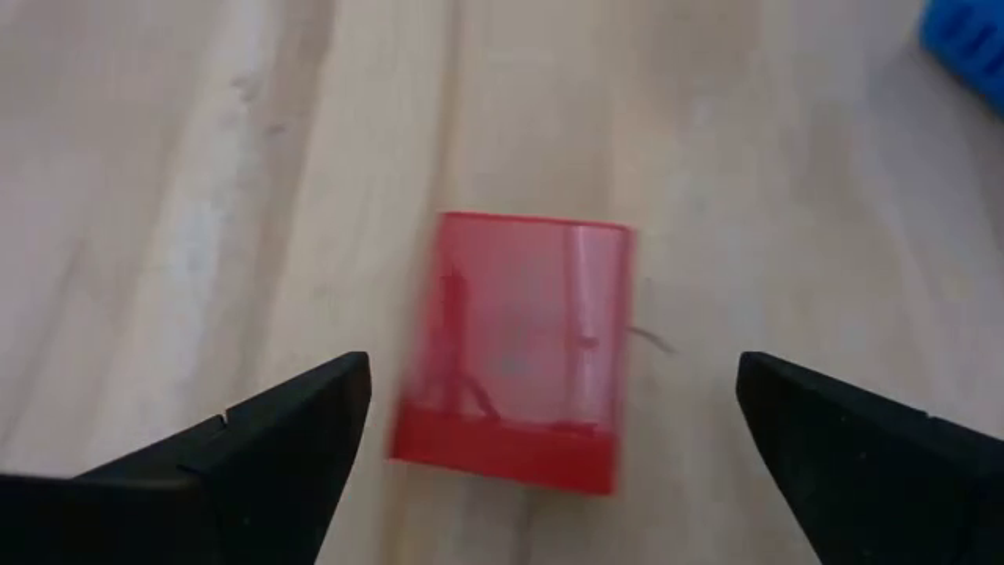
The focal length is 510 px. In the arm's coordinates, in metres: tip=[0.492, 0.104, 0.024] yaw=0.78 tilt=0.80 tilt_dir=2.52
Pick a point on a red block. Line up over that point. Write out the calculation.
Red block: at (515, 349)
Going straight down, the gripper lands at: (553, 371)
Gap right in the image: about -0.006 m
Gap up in the image: about 0.000 m
Image right, in the arm's axes = (cos(yaw), sin(yaw)) = (cos(0.78), sin(0.78)) = (0.711, 0.703)
Image up, in the arm's axes = (-sin(yaw), cos(yaw)) = (-0.703, 0.711)
Move = gap right * image right + gap up * image up = -0.006 * (0.711, 0.703) + 0.000 * (-0.703, 0.711) = (-0.004, -0.004) m
Target = tip + move = (0.492, 0.104) + (-0.004, -0.004) = (0.488, 0.100) m
Distance to move = sqrt((-0.004)^2 + (-0.004)^2) = 0.006 m
Already lined up (within 0.02 m)? 0.006 < 0.02, so yes
